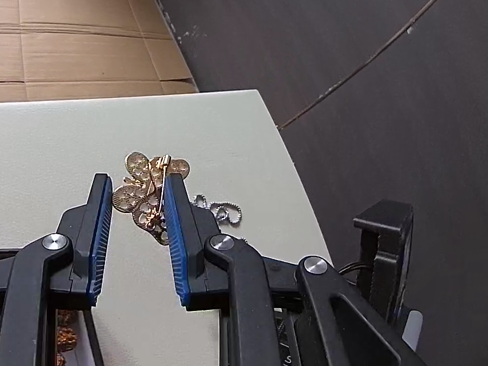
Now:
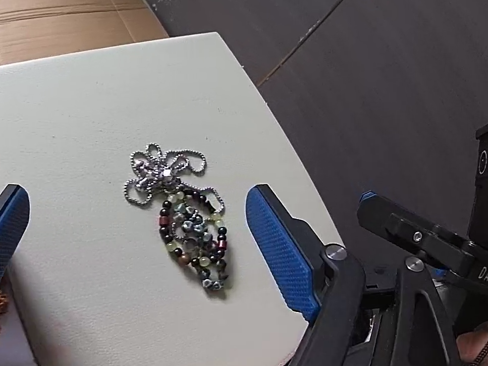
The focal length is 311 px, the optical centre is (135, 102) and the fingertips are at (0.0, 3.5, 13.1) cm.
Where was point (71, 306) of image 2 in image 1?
[118, 338]
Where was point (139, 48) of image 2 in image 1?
[184, 99]
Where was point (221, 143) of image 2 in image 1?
[252, 197]
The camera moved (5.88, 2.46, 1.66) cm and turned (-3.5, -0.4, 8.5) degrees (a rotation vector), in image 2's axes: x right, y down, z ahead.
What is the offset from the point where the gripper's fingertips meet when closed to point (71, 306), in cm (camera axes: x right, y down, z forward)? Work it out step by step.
In image 1: (118, 338)
Lens distortion: too large to triangulate
Depth by eye: about 18.2 cm
Right of the camera: about -4.5 cm
Down from the camera: about 14.3 cm
From the fingertips = (right, down, depth) - fingertips = (-4.5, 14.3, 18.2) - (0.0, 3.5, 13.1) = (-4.5, 10.8, 5.1) cm
Between the fingers? no
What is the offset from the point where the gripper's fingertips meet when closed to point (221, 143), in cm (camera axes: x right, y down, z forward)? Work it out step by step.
In image 1: (252, 197)
Lens distortion: too large to triangulate
Depth by eye: about 30.1 cm
Right of the camera: about 8.6 cm
Down from the camera: about 4.0 cm
From the fingertips = (right, down, depth) - fingertips = (8.6, 4.0, 30.1) - (0.0, 3.5, 13.1) = (8.6, 0.5, 17.0) cm
Between the fingers? no
